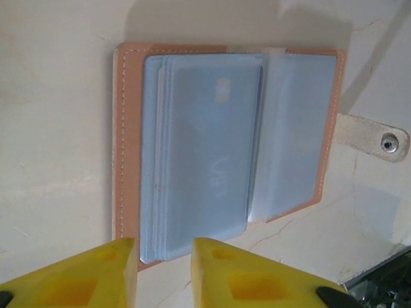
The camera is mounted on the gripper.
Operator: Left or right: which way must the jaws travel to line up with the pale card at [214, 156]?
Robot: Right.
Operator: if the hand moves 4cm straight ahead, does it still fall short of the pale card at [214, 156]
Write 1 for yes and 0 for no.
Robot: 1
